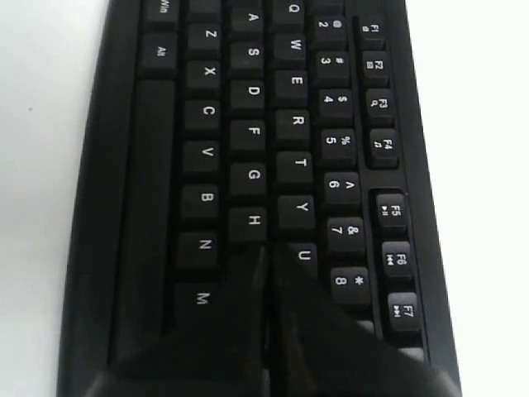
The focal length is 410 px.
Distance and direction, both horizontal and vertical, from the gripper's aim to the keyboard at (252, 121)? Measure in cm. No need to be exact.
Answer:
1 cm to the left, then 4 cm up
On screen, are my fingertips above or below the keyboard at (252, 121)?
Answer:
below
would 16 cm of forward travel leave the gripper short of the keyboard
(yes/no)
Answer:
no
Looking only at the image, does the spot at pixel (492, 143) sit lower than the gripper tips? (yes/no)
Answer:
no
